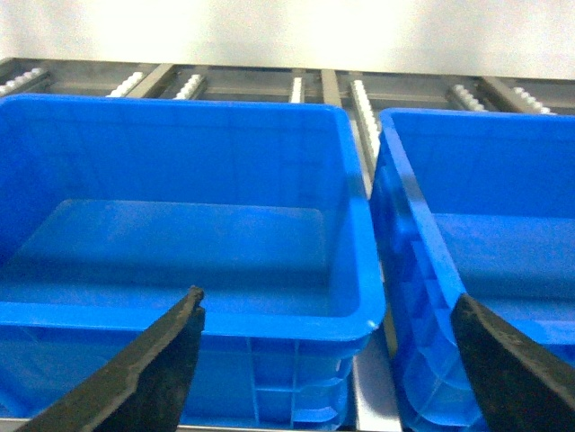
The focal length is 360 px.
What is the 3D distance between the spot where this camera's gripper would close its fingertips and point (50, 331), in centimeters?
19.3

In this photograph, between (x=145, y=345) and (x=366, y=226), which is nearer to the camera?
(x=145, y=345)

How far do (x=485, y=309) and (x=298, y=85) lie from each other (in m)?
0.96

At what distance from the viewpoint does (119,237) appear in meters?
0.49

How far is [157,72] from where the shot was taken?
0.96 m

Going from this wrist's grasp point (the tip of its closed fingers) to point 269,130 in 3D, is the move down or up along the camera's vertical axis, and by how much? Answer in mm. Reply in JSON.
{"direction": "up", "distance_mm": 144}

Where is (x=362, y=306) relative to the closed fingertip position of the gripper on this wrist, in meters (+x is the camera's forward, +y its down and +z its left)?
(0.114, 0.025, -0.032)

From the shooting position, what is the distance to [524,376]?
0.07 m

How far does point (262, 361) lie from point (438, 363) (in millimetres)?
129

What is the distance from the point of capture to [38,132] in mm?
467

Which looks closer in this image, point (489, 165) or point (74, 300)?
point (74, 300)

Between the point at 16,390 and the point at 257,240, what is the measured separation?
0.943 ft

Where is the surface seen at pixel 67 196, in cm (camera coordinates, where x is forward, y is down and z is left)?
(53.2, -4.4, 33.4)

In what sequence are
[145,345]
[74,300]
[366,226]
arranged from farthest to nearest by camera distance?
[74,300] → [366,226] → [145,345]

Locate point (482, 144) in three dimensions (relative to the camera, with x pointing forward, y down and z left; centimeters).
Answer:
(47.0, -10.7, -24.6)

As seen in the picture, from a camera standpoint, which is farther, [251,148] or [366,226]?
[251,148]

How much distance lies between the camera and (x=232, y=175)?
0.50 meters

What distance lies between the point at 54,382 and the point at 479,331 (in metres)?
0.30

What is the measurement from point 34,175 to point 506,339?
0.57 m

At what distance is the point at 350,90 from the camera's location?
3.233 feet

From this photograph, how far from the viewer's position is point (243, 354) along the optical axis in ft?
0.73

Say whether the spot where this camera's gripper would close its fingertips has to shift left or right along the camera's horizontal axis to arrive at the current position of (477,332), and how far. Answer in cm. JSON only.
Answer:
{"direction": "right", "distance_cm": 3.6}

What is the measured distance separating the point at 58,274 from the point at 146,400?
1.486 feet

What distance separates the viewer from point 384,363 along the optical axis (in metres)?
0.34

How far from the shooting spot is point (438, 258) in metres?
0.25

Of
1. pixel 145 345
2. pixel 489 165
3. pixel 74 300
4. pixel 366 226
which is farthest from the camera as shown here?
pixel 489 165

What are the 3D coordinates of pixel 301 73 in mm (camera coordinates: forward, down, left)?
(1018, -432, -21)
